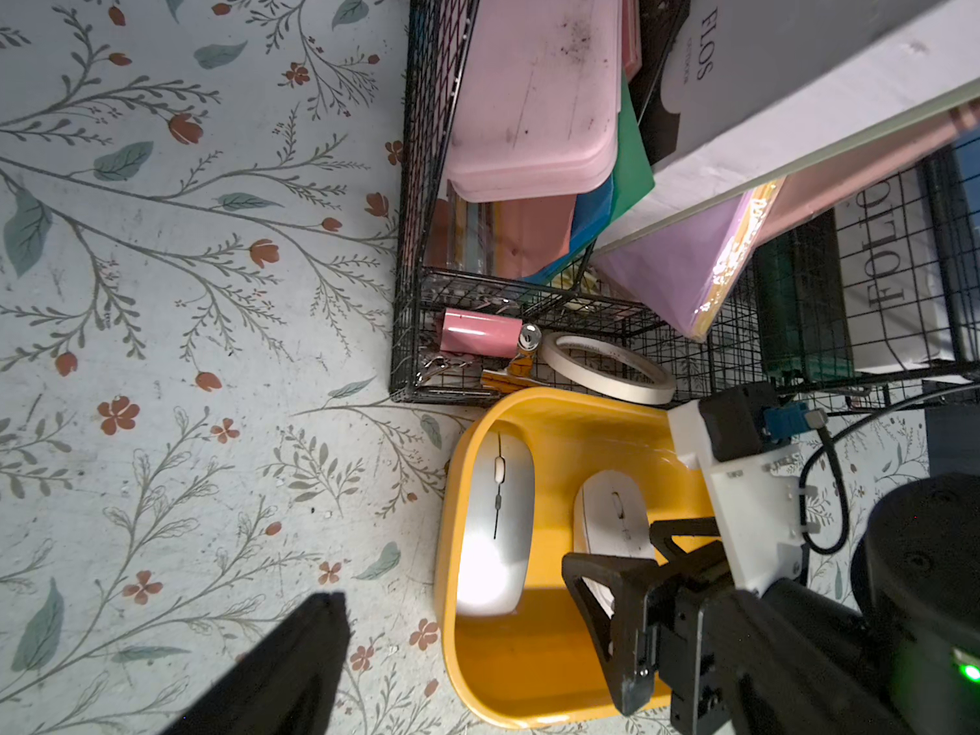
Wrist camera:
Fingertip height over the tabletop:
19.4 cm.
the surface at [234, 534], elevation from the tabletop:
0.0 cm.
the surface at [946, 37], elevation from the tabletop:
24.2 cm.
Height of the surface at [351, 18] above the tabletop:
0.0 cm.
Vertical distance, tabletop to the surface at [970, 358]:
20.9 cm.
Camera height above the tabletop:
28.6 cm.
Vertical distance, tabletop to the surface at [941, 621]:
23.0 cm.
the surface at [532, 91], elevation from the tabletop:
12.7 cm.
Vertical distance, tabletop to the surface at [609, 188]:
12.5 cm.
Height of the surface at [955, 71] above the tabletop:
23.9 cm.
